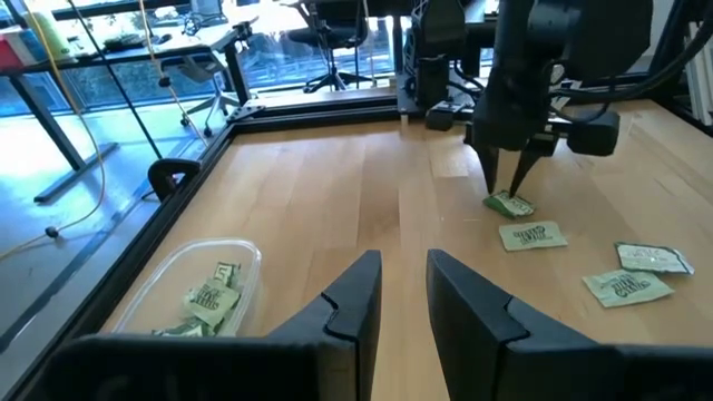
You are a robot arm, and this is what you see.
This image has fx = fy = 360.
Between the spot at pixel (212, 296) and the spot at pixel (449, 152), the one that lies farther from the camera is the spot at pixel (449, 152).
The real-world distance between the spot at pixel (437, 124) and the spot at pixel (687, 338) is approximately 40.1 cm.
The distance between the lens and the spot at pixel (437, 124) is 57.6 cm.
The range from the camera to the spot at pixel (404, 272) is 35.6 cm.
